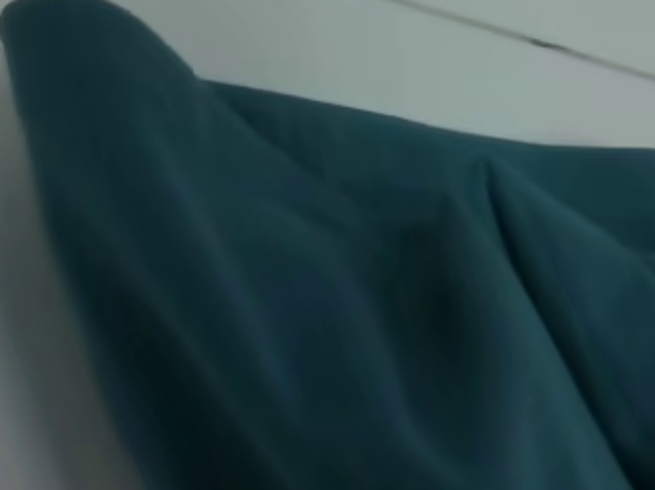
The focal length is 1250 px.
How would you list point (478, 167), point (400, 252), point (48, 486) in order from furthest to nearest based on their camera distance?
point (478, 167)
point (400, 252)
point (48, 486)

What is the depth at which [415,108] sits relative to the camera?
0.347 meters

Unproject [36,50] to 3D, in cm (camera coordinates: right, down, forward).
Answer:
(-5.8, -3.9, 24.6)

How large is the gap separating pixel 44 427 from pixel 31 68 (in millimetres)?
71

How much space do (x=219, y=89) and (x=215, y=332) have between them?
0.249 feet

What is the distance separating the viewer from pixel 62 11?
25.1cm

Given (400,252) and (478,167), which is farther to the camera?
(478,167)

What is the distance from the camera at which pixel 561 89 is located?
0.401m

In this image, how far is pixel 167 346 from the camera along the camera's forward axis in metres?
0.237

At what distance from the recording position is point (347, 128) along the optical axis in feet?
1.029

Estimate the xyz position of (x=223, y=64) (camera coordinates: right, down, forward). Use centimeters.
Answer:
(-2.5, -4.4, 30.6)

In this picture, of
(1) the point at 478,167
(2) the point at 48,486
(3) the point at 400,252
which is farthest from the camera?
(1) the point at 478,167

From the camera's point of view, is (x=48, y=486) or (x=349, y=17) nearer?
(x=48, y=486)

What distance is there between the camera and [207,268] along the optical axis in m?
0.246

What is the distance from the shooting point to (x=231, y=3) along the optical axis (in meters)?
0.319

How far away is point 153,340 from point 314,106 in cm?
9.6

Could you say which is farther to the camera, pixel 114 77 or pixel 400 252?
pixel 400 252

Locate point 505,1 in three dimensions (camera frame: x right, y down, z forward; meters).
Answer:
(0.058, -0.079, 0.407)

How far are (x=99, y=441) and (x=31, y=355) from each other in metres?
0.020

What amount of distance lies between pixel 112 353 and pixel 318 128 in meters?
0.094

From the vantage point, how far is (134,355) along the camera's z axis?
23.6 centimetres

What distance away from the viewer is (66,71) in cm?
24.7
